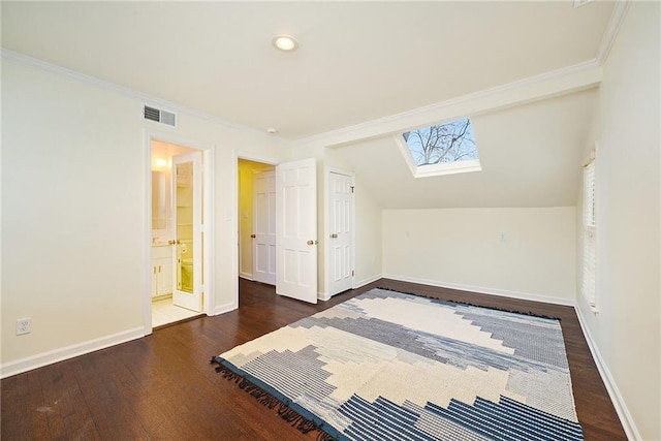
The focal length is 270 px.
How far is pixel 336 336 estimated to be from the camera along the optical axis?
111 inches

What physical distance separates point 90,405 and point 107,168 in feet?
6.55

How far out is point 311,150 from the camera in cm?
434

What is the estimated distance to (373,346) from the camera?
260 centimetres

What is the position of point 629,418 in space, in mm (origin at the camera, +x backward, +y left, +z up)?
(-1546, -1691, -1122)

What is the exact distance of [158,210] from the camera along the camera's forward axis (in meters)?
4.27

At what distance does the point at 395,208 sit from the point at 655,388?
422cm

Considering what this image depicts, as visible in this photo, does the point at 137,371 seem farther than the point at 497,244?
No

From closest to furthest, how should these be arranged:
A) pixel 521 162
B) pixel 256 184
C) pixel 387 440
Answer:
pixel 387 440 < pixel 521 162 < pixel 256 184

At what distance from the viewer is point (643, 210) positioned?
141cm

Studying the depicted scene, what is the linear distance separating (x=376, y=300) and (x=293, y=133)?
109 inches

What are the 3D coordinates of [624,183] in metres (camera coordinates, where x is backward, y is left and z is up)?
(-1.70, -1.83, 0.23)

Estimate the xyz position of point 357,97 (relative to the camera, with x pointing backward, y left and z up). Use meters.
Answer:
(-2.91, -0.29, 1.31)

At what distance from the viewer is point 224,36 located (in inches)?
77.0

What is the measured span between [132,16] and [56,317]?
8.20 feet

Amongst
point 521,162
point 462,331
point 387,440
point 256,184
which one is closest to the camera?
point 387,440

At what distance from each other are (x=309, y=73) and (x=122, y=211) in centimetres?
227

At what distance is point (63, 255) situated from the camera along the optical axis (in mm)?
2402

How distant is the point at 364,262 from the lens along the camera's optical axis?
503cm

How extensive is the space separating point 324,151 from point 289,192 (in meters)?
0.83

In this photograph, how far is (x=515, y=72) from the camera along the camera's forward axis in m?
2.44

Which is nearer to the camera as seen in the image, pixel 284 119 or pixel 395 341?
pixel 395 341

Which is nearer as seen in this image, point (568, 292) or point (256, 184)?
point (568, 292)
